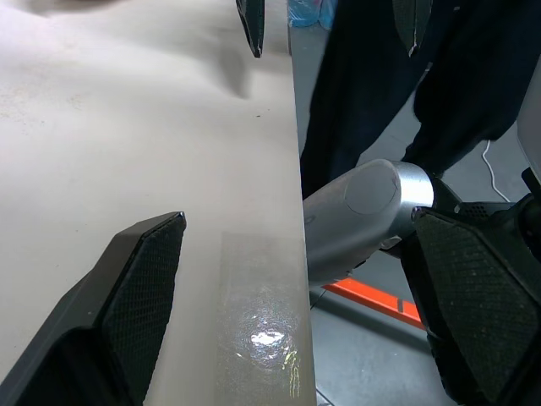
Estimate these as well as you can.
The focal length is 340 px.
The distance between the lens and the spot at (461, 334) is 8 cm.
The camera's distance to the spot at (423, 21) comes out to 16 cm.
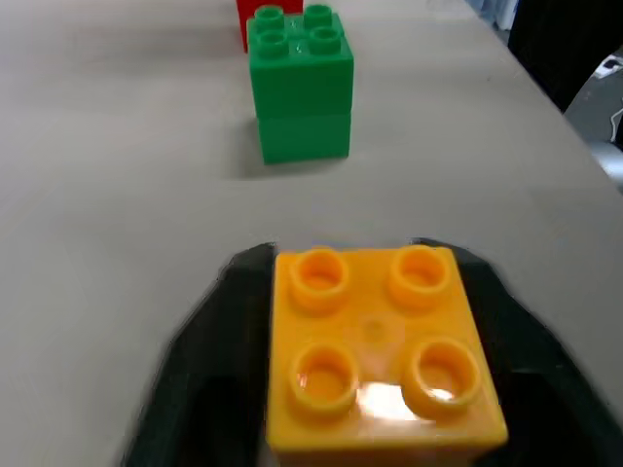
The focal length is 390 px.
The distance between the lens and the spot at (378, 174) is 13 cm.
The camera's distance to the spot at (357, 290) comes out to 7 cm.
